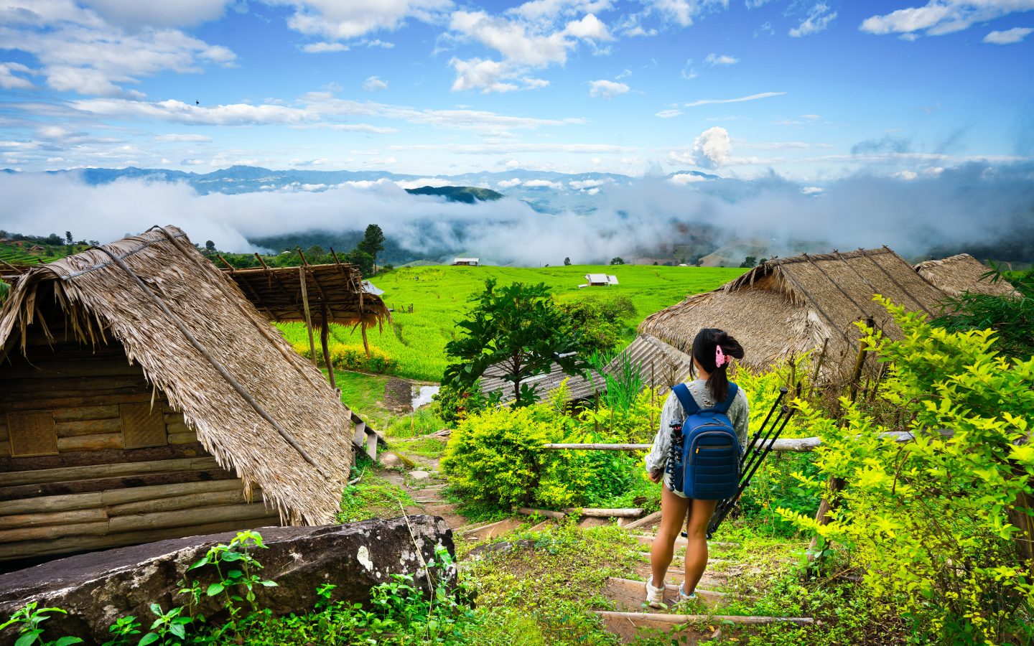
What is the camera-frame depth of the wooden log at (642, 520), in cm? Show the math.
Edge pixels: (623, 529), (661, 512)
True size across the line of sight ≈ 34.3 cm
Size in pixels = sqrt((661 - 623)^2 + (529 - 512)^2) = 42 px
Focal length ≈ 600 px
Depth = focal length * true size / size in pixels = 600 * 34.3 / 42 = 490.0 cm
